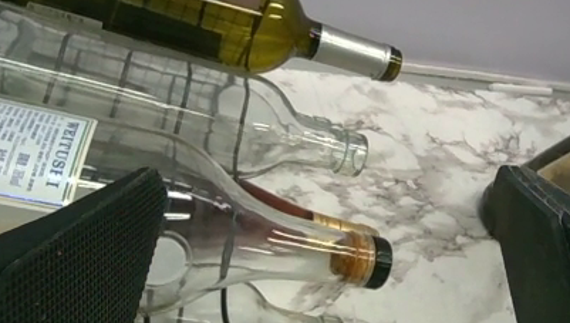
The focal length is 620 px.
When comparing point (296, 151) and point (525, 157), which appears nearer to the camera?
point (296, 151)

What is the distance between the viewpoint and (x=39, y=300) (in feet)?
0.31

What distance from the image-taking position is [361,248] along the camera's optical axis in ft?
1.08

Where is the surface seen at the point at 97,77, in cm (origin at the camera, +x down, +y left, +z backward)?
(-5.2, 11.3, -38.7)

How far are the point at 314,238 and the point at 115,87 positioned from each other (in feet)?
0.53

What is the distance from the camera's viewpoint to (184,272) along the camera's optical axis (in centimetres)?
31.8

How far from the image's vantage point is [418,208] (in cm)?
60.8

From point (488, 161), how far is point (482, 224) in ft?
0.33

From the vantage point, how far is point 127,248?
0.427 feet

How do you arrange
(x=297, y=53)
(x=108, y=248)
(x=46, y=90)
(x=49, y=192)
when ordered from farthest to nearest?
(x=297, y=53) > (x=46, y=90) > (x=49, y=192) > (x=108, y=248)

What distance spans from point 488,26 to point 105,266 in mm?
696

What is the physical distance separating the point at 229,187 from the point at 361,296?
24.6 cm

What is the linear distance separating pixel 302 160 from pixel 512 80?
1.732 feet

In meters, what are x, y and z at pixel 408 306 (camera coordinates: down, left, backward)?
(0.124, -0.108, -0.533)

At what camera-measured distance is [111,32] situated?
40.9 cm

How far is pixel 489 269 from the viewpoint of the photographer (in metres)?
0.59

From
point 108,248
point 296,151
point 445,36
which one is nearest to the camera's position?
point 108,248

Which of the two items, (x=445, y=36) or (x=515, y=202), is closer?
(x=515, y=202)

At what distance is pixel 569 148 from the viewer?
0.53 meters

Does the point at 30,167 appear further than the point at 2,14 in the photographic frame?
No

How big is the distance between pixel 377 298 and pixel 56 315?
0.45 meters

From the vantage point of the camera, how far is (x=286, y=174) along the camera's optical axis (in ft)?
1.87

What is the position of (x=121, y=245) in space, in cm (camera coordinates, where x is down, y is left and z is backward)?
(1.6, 3.1, -12.6)
